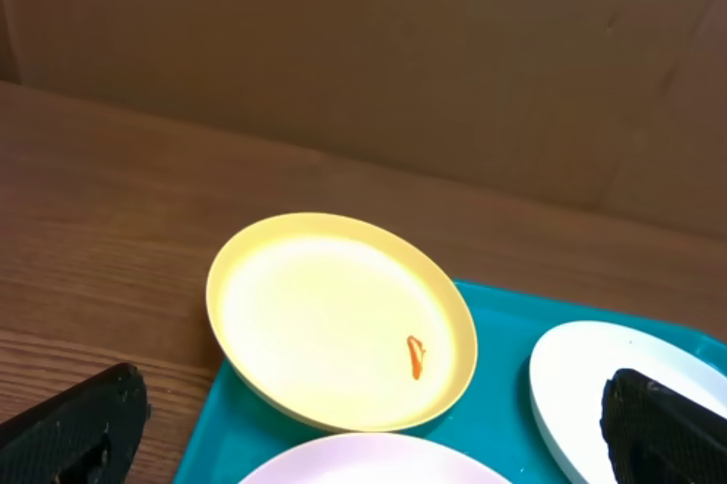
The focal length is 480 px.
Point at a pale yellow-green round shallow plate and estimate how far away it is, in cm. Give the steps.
Pixel: (341, 322)
Edge pixels: (211, 322), (471, 322)
Span in the image = 471 - 211 = 260 px
Actual span ~ 17.7 cm
Distance from the camera = focal length * actual span / span in the image = 480 * 17.7 / 260 = 32.7 cm
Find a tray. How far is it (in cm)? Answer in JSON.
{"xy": [245, 432], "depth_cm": 25.8}
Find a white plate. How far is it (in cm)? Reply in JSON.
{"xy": [582, 350], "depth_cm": 36.2}
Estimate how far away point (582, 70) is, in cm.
54.8
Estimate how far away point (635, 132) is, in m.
0.58
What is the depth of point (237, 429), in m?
0.26
